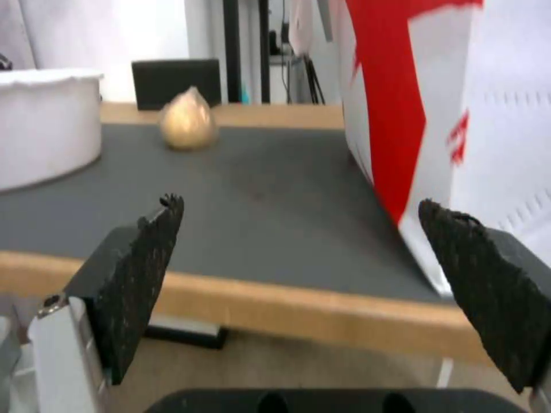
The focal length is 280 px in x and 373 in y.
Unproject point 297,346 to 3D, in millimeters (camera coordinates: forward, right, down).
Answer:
(1126, 78, 429)

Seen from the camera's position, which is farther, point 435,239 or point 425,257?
point 425,257

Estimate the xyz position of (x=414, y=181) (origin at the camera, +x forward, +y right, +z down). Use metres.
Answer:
(0.199, 0.098, -0.013)

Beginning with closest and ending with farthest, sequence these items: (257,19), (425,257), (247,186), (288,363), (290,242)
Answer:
(425,257) → (290,242) → (247,186) → (288,363) → (257,19)

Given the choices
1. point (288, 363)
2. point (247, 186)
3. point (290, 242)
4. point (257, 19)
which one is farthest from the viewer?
point (257, 19)

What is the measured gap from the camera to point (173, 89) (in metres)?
0.735

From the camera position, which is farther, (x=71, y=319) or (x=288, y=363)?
(x=288, y=363)

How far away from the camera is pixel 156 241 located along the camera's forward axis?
0.099 m

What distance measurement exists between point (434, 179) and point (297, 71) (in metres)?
2.374

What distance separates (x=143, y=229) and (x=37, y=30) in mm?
1141

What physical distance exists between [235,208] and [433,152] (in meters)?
0.198

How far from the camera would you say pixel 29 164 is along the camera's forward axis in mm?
328

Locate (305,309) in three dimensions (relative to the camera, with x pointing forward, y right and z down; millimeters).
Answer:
(211, 21, 59)

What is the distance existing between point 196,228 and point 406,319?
0.650 feet

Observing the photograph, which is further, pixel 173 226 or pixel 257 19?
pixel 257 19

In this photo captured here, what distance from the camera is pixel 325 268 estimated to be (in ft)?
0.761

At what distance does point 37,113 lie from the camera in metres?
0.316

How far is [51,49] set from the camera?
88.3cm

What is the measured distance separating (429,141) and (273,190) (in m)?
0.194

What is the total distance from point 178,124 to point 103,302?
15.75 inches

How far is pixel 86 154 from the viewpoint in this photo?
383mm

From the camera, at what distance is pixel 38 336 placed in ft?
0.204

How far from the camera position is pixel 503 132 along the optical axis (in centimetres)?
17.0
